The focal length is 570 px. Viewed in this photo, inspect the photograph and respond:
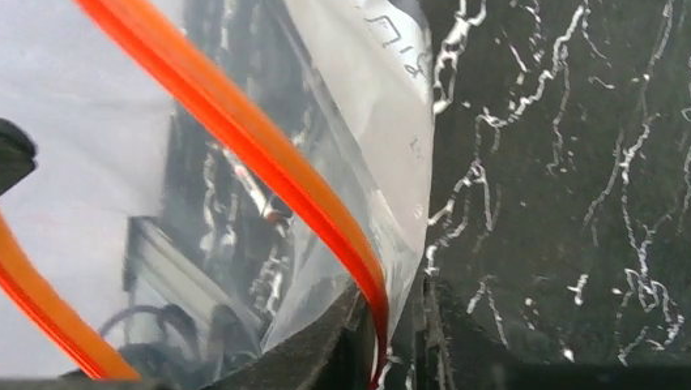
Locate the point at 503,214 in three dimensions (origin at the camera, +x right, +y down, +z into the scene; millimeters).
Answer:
(88, 11, 305)

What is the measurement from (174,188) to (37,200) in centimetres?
14.6

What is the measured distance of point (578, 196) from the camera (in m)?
0.27

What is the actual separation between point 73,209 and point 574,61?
1.905ft

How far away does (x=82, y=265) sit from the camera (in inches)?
27.56

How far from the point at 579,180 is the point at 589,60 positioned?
59 mm

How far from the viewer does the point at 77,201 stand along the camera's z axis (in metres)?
0.67

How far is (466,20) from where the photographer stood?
1.083ft

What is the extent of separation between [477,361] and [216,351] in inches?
20.06

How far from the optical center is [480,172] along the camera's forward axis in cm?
31.9

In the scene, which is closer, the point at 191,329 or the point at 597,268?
the point at 597,268

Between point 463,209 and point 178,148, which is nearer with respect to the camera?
point 463,209

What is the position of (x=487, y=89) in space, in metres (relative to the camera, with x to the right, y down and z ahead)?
(0.081, -0.060, 0.316)

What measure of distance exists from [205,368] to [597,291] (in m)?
0.42

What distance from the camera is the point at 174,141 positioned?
641mm

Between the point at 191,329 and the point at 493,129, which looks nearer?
the point at 493,129

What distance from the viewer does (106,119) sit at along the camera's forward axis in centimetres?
66.1

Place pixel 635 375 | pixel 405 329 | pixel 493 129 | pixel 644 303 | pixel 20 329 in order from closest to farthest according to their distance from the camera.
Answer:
pixel 635 375
pixel 644 303
pixel 493 129
pixel 405 329
pixel 20 329

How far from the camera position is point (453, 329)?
0.10m

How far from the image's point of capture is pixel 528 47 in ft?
0.97

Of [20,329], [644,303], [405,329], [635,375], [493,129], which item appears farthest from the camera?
[20,329]

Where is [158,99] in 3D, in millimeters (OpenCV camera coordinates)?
(-204, -105, 672)

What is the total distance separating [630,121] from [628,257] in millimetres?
64
